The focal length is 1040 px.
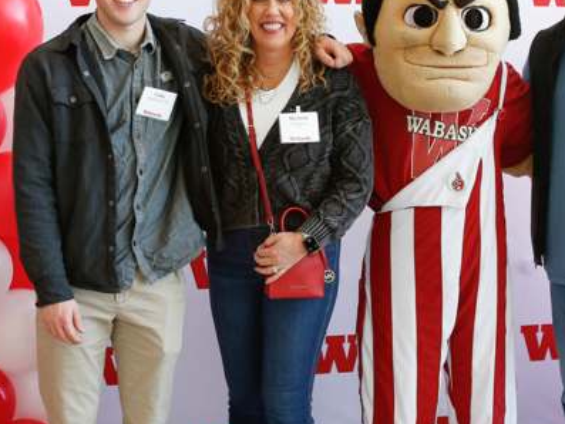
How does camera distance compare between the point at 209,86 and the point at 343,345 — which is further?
the point at 343,345

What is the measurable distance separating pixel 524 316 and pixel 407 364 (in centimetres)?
119

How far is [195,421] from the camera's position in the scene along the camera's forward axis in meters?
3.52

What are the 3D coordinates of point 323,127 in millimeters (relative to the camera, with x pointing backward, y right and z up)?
(-2472, 99, 201)

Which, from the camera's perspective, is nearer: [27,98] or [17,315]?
[27,98]

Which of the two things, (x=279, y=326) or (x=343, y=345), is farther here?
(x=343, y=345)

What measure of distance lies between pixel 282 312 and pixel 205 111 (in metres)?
0.51

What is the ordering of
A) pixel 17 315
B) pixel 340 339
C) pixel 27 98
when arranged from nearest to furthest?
pixel 27 98 < pixel 17 315 < pixel 340 339

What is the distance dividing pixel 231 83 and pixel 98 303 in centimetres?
60

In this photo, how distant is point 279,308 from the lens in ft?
8.13

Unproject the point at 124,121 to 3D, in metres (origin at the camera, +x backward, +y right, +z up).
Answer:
(-2.40, -0.36, 0.21)

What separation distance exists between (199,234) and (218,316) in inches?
8.6

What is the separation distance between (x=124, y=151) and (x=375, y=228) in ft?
2.20

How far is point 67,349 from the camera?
244cm

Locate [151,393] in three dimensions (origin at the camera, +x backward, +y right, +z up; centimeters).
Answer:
(-253, -32, -44)

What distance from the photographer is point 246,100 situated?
2.48 m

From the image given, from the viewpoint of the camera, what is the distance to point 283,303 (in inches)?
97.4

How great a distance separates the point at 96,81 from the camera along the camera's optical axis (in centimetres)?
238

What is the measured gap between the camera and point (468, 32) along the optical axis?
8.16ft

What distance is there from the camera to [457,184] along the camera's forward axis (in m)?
2.55

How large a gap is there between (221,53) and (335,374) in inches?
58.0

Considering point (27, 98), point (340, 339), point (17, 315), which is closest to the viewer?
point (27, 98)

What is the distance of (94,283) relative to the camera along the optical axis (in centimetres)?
241
